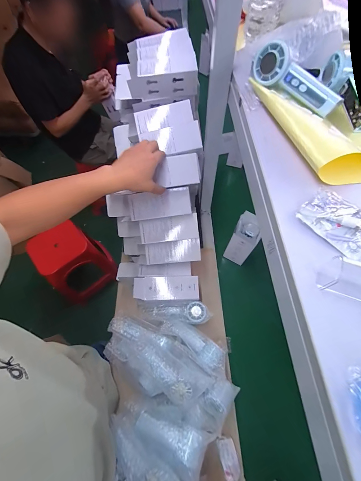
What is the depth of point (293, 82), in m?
0.314
